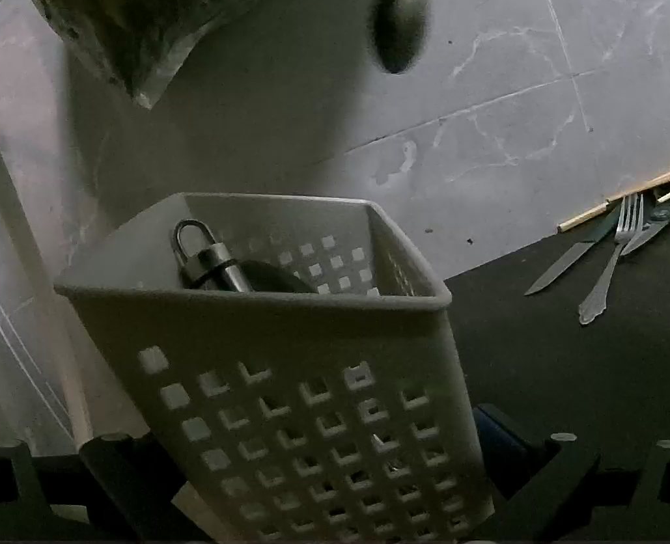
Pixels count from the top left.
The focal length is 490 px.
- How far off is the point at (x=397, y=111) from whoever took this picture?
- Approximately 39.8cm.
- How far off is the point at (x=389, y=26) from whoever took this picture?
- Approximately 16.5cm.
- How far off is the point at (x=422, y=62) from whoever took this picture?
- Approximately 38.7cm.
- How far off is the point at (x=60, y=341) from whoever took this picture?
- Approximately 38.8cm.
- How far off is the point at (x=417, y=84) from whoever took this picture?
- Approximately 39.2cm.
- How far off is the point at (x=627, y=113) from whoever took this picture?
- Approximately 41.6cm.
